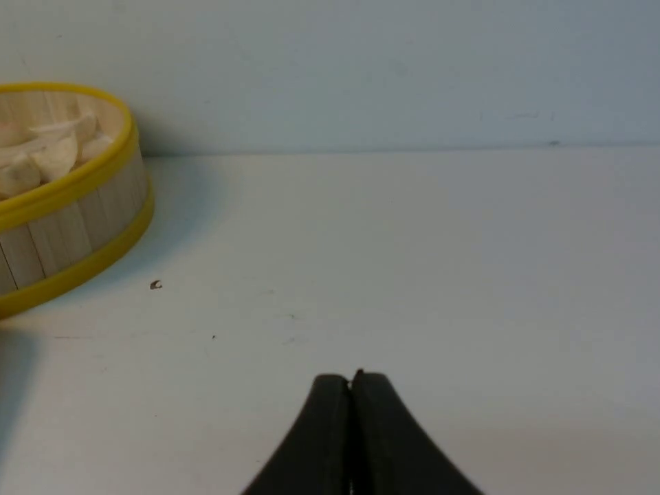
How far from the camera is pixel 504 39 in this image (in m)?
0.511

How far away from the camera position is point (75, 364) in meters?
0.355

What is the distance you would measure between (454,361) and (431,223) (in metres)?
0.145

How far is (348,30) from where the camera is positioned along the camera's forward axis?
0.512 metres

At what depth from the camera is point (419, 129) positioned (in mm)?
561

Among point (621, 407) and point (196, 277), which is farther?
point (196, 277)

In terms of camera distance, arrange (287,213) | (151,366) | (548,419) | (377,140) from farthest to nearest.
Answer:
(377,140), (287,213), (151,366), (548,419)

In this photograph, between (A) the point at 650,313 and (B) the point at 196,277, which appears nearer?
(A) the point at 650,313

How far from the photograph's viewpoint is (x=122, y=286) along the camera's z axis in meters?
0.415

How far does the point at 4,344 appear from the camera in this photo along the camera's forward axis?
373 mm

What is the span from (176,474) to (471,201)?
30.5cm

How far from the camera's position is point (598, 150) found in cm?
55.1

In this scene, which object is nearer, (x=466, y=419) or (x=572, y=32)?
(x=466, y=419)

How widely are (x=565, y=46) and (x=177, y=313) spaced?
0.373 meters

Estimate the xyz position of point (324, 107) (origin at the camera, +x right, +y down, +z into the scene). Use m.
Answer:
(-0.005, -0.124, 0.553)

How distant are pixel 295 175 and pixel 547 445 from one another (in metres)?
0.319

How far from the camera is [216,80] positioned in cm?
54.4

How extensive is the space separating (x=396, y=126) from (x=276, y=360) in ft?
0.941

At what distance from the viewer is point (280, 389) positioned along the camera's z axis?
0.330 metres

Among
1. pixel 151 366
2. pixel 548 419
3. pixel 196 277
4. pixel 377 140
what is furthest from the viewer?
pixel 377 140

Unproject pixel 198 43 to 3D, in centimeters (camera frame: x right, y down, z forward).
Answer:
(-11.0, -17.0, 52.6)

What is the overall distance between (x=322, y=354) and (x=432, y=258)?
0.388 ft

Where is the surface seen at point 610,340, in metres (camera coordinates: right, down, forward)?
(0.158, 0.052, 0.351)
